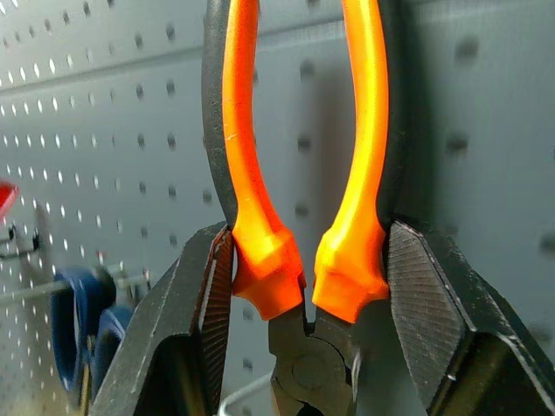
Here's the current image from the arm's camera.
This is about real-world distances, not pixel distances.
Based on this photo, what's the distance between the point at (204, 288) and the point at (78, 232)? Answer in a sentence.
Answer: The real-world distance between the point at (204, 288) and the point at (78, 232) is approximately 22.0 centimeters.
Length of the straight line joining the point at (494, 166) and the point at (483, 282)? Answer in a sentence.
Answer: The Euclidean distance from the point at (494, 166) to the point at (483, 282) measures 5.2 centimeters.
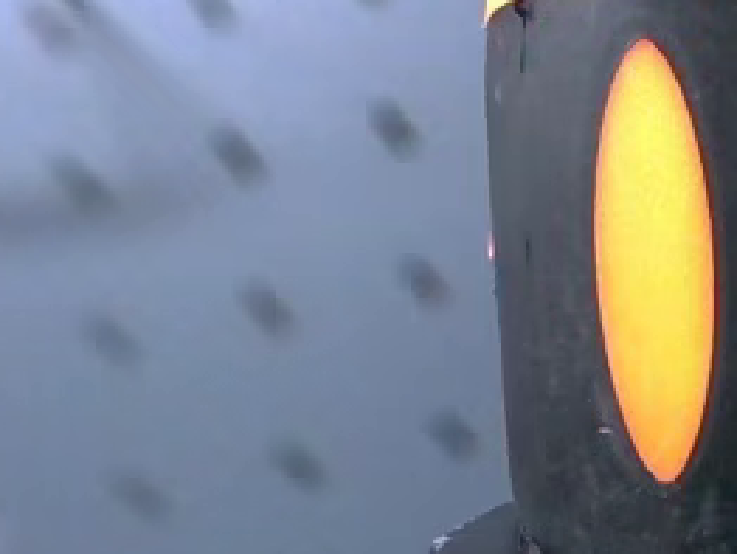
Based on this photo, what's the distance between the point at (57, 164) and the point at (111, 333)? Answer in a sentence.
Answer: The real-world distance between the point at (57, 164) and the point at (111, 333) is approximately 3.1 centimeters.
Length of the straight line joining the point at (206, 71) and the point at (88, 411)? Answer in a sentence.
Answer: The Euclidean distance from the point at (206, 71) to the point at (88, 411) measures 6.3 centimeters.
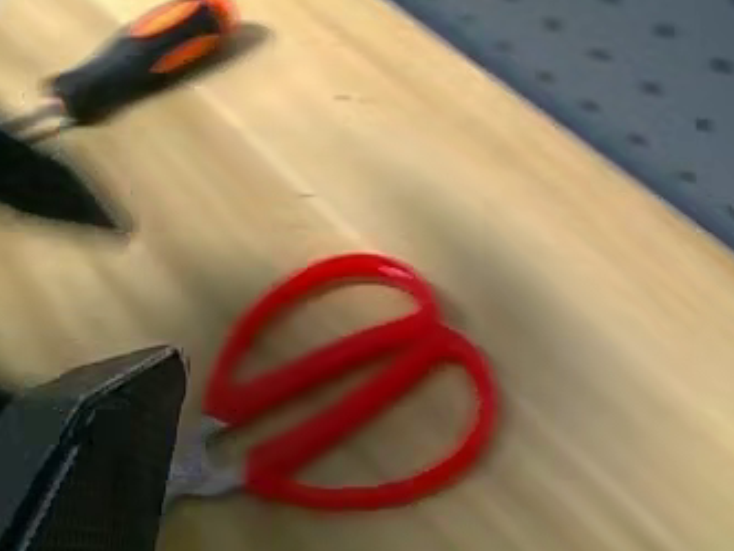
Based on this photo, what's the distance between the point at (712, 357) and the point at (385, 142)? Answer in a sentence.
Answer: The real-world distance between the point at (712, 357) and the point at (385, 142) is approximately 14.8 centimeters.
Length of the straight line joining the point at (118, 14) and the point at (155, 468)? Answer in a sentence.
Answer: The Euclidean distance from the point at (118, 14) to the point at (155, 468) measures 34.7 centimeters.
